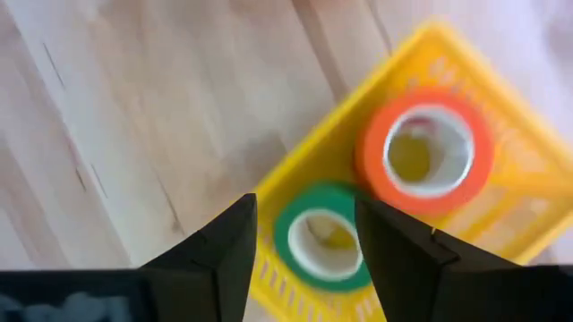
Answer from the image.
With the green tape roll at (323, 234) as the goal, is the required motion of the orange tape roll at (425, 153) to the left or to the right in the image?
left
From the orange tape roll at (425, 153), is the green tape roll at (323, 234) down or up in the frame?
down
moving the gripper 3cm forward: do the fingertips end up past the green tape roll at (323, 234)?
No.
